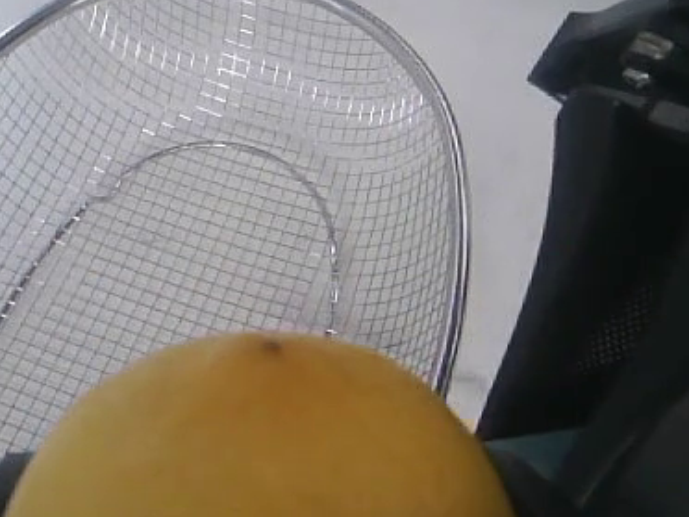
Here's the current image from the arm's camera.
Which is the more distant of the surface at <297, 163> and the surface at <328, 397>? The surface at <297, 163>.
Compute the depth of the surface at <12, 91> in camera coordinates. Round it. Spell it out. Thirty-five centimetres.
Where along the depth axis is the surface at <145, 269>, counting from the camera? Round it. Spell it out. Thirty-seven centimetres.
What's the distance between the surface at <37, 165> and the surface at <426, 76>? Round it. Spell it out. Sixteen centimetres.
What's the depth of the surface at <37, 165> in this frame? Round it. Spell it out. Thirty-six centimetres.
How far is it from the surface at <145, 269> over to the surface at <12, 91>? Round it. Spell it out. Nine centimetres.
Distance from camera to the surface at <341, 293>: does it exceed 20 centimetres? Yes.
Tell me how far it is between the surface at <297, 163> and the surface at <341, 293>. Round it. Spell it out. Six centimetres.
